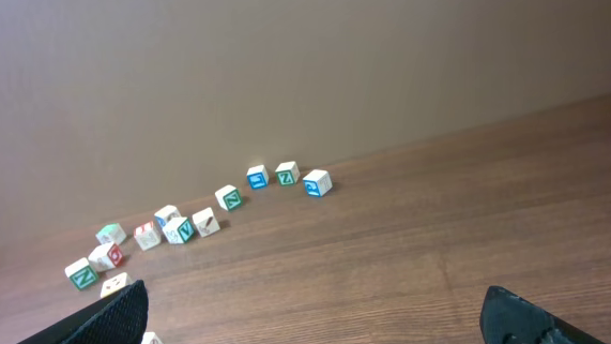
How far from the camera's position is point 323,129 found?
2.005 feet

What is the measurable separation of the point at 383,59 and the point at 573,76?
30.6cm

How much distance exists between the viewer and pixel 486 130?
1.851 feet

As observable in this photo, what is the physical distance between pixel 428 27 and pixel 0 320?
757 mm

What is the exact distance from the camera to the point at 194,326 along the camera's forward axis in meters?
0.37

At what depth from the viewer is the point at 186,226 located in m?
0.53

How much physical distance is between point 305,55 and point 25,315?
1.823 feet

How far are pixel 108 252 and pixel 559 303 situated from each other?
0.56m

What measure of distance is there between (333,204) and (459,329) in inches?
10.16

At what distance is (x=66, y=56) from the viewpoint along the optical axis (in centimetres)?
58.2

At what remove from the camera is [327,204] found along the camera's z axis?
0.51 meters

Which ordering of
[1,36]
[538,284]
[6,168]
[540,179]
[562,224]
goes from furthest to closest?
[6,168], [1,36], [540,179], [562,224], [538,284]

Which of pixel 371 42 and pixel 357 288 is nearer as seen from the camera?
pixel 357 288

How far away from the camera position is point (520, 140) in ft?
1.64

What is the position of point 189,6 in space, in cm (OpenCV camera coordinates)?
(-17.7, -25.4, 53.8)

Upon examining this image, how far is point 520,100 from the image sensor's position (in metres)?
0.56

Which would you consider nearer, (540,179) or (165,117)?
(540,179)

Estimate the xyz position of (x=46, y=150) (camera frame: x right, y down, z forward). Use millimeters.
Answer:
(-488, -40, 663)

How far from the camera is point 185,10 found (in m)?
0.54

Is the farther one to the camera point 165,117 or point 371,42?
point 165,117

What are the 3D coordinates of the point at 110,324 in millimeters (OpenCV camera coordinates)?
(-44, 35, 79)

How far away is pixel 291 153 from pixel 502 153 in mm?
341

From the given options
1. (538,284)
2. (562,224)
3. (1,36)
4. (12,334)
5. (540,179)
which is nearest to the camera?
(538,284)
